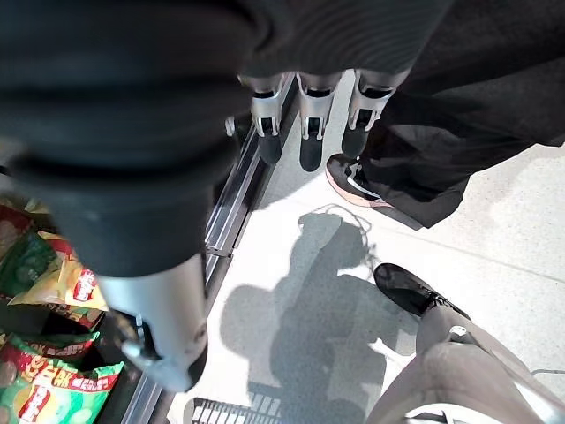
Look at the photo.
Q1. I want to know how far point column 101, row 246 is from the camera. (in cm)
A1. 6.2 cm

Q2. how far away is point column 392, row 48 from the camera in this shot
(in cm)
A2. 8.0 cm

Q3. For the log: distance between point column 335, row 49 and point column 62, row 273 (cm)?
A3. 51.0 cm

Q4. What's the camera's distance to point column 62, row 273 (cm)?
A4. 43.6 cm

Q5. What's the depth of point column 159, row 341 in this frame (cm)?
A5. 8.1 cm

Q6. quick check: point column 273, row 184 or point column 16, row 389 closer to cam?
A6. point column 16, row 389

